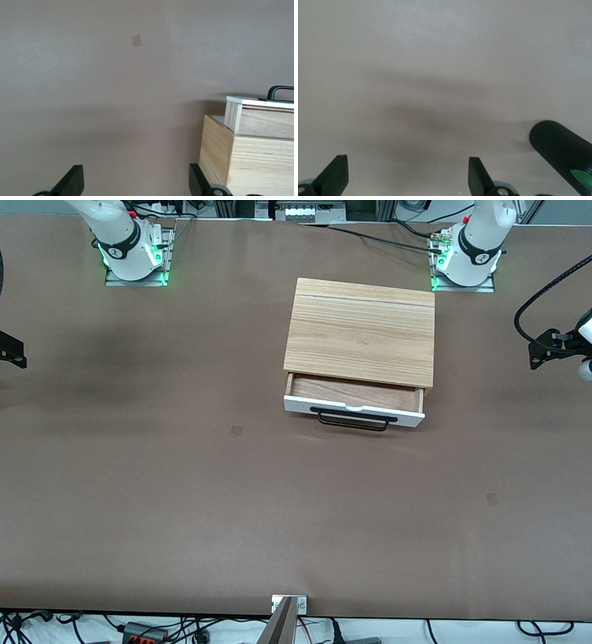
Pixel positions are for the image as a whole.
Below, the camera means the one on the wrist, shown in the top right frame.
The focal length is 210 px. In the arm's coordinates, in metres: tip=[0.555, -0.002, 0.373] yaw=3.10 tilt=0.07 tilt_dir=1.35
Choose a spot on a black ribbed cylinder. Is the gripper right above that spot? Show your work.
Black ribbed cylinder: pixel (560, 148)
Going straight down, the gripper lands at: (419, 82)
Gap right in the picture ≈ 0.313 m
Gap up in the picture ≈ -0.135 m
Picture right, in the arm's axes = (cos(yaw), sin(yaw)) = (cos(3.10), sin(3.10)) = (-0.999, 0.042)
Picture up, in the arm's axes = (-sin(yaw), cos(yaw)) = (-0.042, -0.999)
Move = gap right * picture right + gap up * picture up = 0.313 * (-0.999, 0.042) + (-0.135) * (-0.042, -0.999) = (-0.307, 0.148) m
Goal = tip + move = (0.555, -0.002) + (-0.307, 0.148) = (0.248, 0.146) m
Distance to move = sqrt((-0.307)^2 + 0.148^2) = 0.341 m
Lined up (within 0.02 m)? 0.341 >= 0.02, so no
